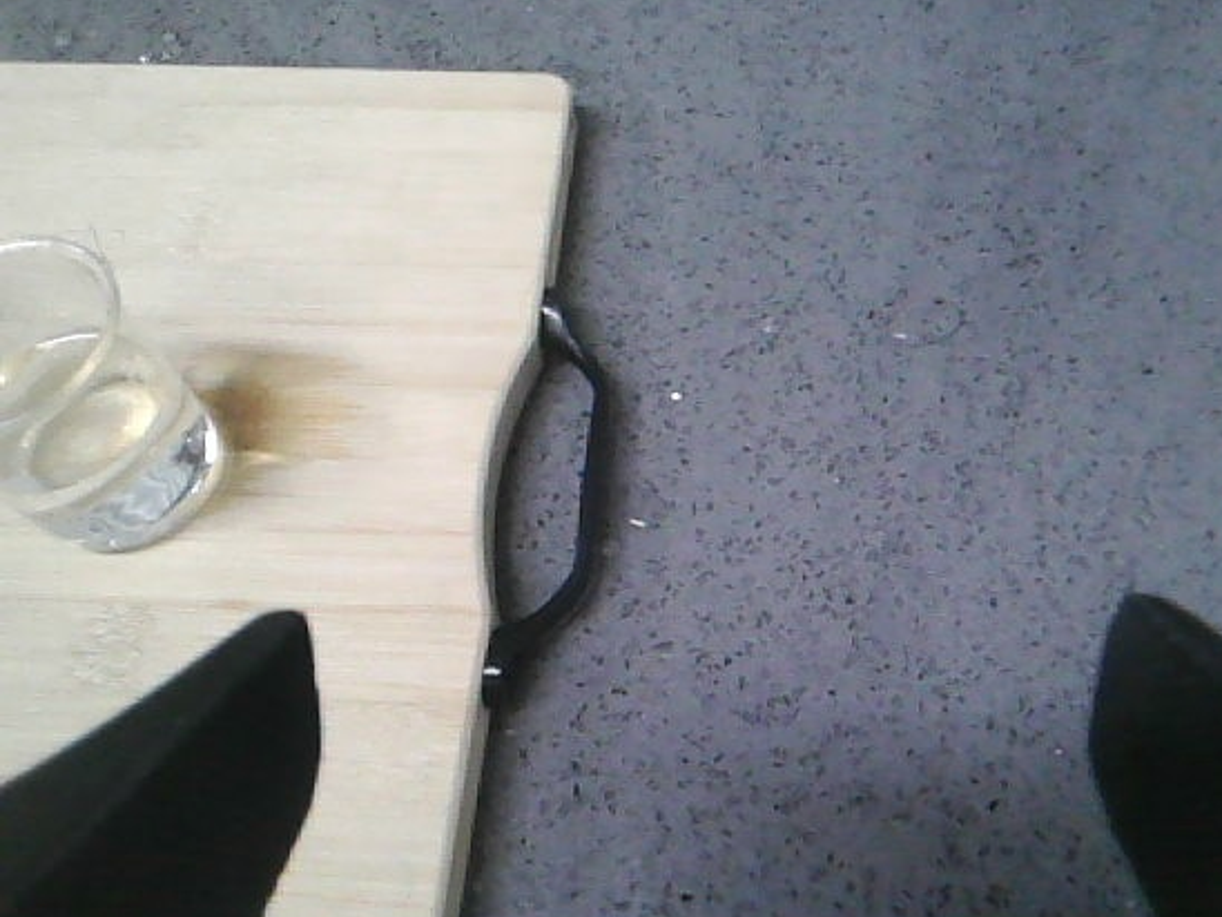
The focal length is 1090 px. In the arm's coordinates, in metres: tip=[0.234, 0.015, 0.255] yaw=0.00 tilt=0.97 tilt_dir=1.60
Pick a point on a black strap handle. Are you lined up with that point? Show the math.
Black strap handle: pixel (518, 636)
Where the gripper would land, going straight down: (766, 915)
Offset right in the picture ≈ -0.054 m
Offset up in the picture ≈ 0.057 m
Picture right, in the arm's axes = (cos(yaw), sin(yaw)) = (cos(0.00), sin(0.00)) = (1.000, 0.000)
Picture up, in the arm's axes = (-sin(yaw), cos(yaw)) = (0.000, 1.000)
Move = offset right × picture right + offset up × picture up = -0.054 × (1.000, 0.000) + 0.057 × (0.000, 1.000) = (-0.054, 0.057) m
New position = tip + move = (0.234, 0.015) + (-0.054, 0.057) = (0.180, 0.072) m
Distance to move = √((-0.054)² + 0.057²) = 0.079 m
Lined up (within 0.02 m)? 0.079 ≥ 0.02, so no
